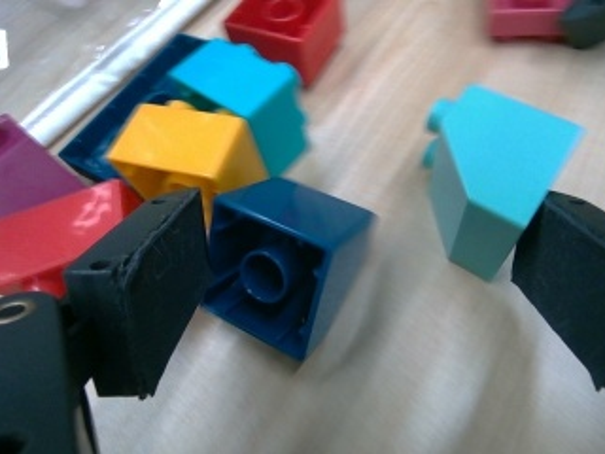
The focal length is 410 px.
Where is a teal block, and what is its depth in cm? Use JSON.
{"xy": [501, 148], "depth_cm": 9.2}
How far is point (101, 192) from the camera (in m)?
0.102
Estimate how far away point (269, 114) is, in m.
0.111
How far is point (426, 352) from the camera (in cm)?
10.4
